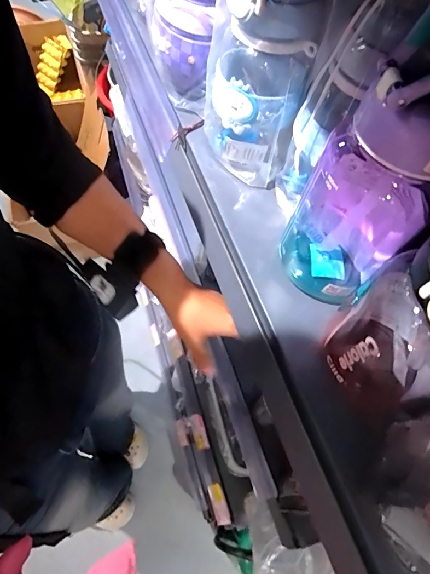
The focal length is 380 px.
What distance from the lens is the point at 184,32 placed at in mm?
369

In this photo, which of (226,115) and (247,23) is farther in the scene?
(226,115)

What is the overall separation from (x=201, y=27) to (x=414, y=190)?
26.4 centimetres

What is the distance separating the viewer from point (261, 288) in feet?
1.17

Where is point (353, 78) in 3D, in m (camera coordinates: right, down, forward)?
(0.104, -0.158, 0.277)

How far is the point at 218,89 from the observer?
13.67 inches

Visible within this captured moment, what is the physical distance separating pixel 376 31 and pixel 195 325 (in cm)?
29.1

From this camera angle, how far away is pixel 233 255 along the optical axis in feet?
1.20

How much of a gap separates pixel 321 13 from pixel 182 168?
202 millimetres

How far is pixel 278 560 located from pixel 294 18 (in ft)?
2.19

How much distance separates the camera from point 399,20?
23.7cm

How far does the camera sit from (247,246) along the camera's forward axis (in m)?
0.37

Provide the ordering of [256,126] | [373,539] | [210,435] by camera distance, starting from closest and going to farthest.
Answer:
[373,539], [256,126], [210,435]

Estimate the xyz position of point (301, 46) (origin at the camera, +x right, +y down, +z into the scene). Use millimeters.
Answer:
(72, -200, 301)

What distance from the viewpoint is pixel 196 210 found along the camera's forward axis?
0.41 meters

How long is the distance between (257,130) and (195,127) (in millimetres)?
100

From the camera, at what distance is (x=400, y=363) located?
0.31m

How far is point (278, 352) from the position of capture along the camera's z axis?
12.82 inches

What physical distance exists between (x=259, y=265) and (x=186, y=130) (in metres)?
0.19

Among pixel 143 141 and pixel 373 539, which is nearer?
pixel 373 539

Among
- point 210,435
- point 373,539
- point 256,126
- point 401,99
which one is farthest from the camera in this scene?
point 210,435

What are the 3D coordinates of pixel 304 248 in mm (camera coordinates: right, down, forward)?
(90, -39, 381)

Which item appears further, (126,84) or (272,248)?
(126,84)
